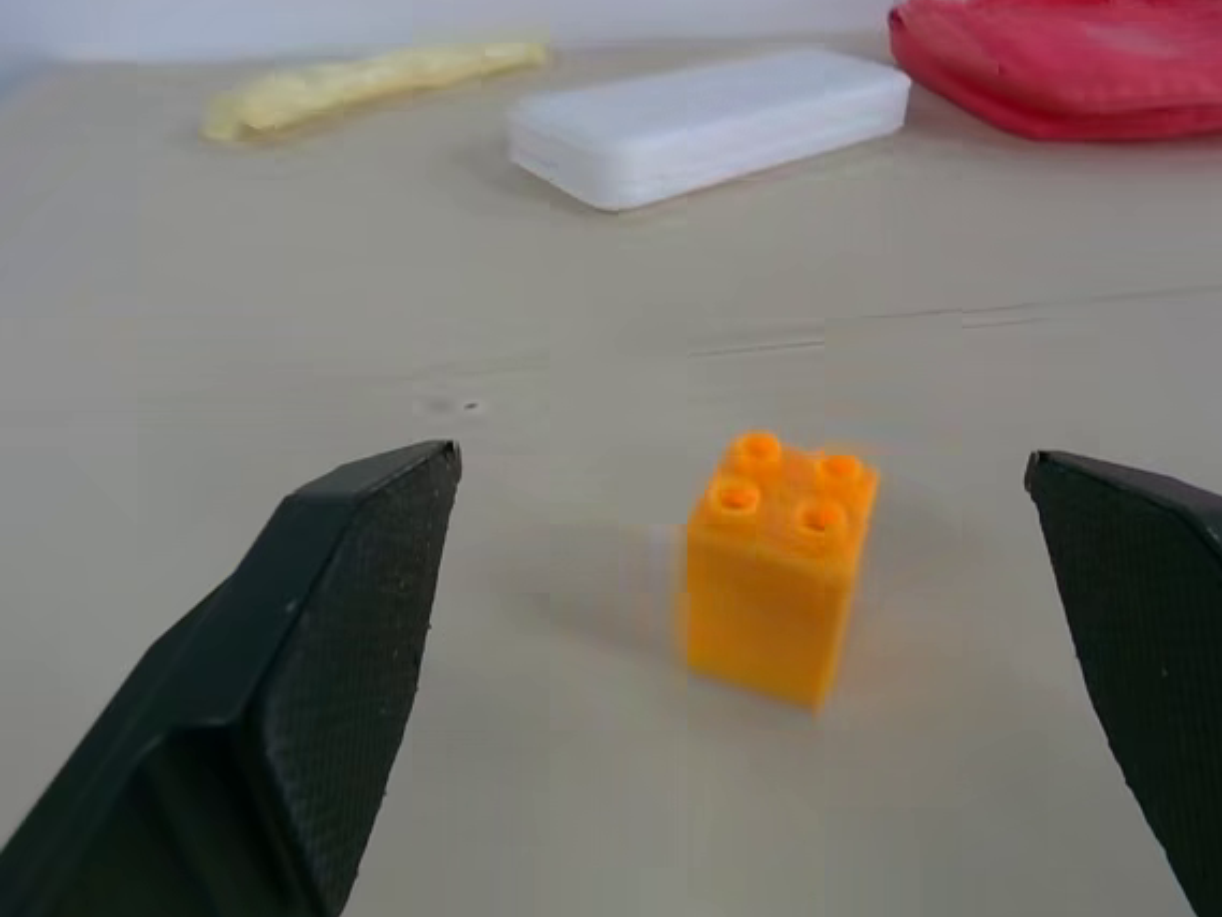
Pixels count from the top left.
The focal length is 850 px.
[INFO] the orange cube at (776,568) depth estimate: 15.2 cm.
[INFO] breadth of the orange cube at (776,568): 3.2 cm.
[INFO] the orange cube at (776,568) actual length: 4.8 cm.
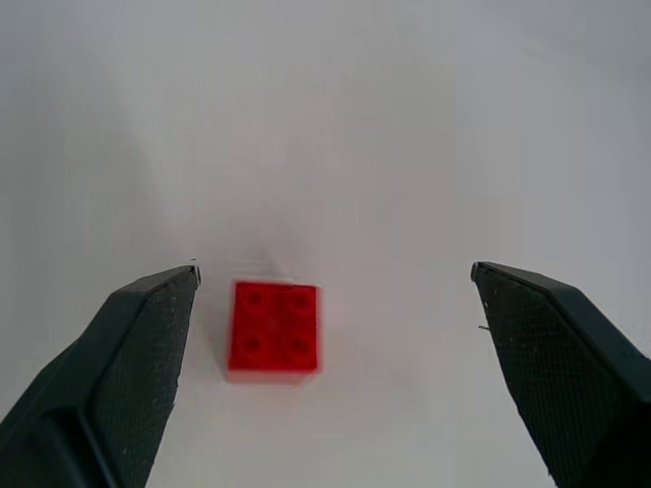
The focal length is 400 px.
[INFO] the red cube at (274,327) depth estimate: 13.8 cm.
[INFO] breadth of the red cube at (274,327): 3.1 cm.
